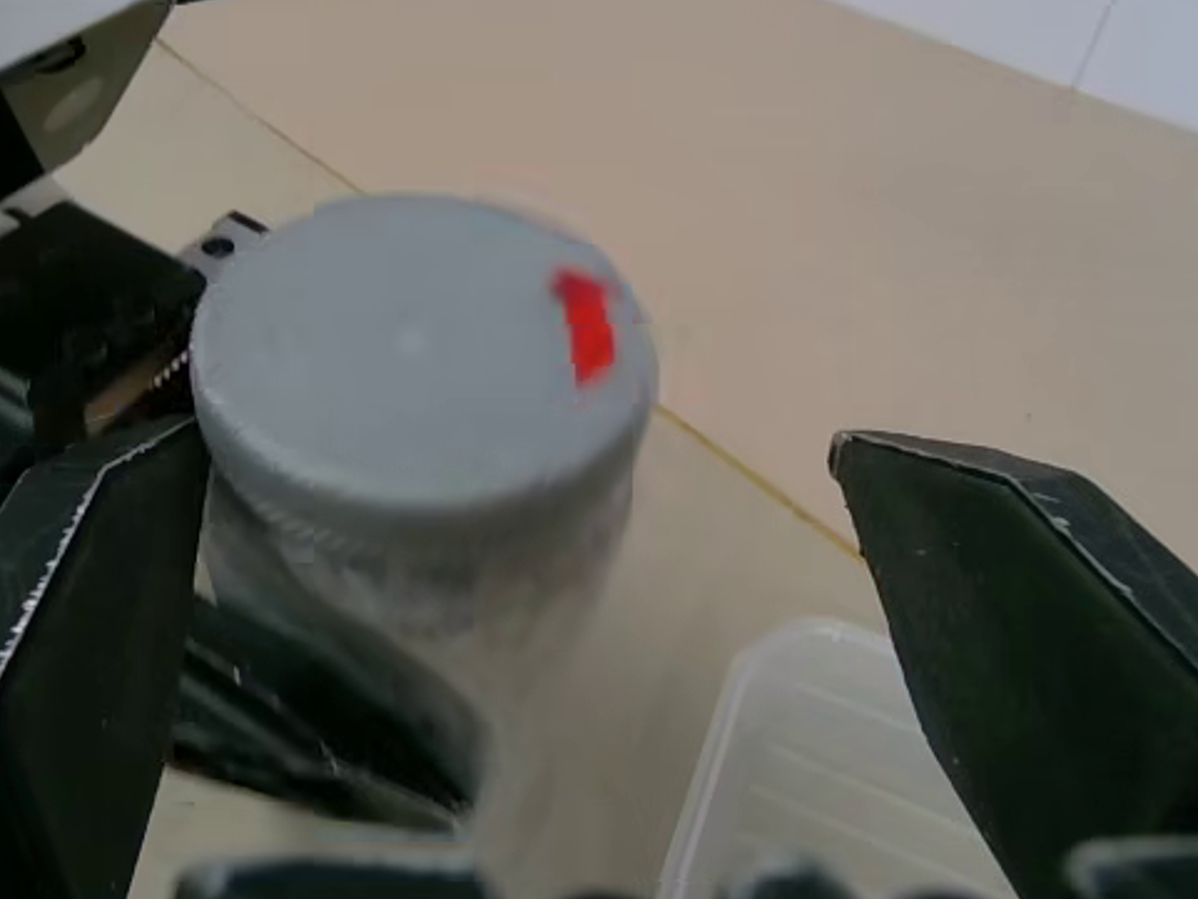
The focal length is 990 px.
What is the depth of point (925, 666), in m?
0.084
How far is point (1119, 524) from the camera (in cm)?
6.9
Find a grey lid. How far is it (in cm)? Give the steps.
Position in the image: (387, 382)
Endpoints: (193, 368), (656, 368)
Size in the image = 656 - 193 = 463 px
True size ≈ 4.5 cm
Depth = focal length · true size / size in the image = 990 · 4.5 / 463 = 9.6 cm
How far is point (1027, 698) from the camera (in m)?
0.071
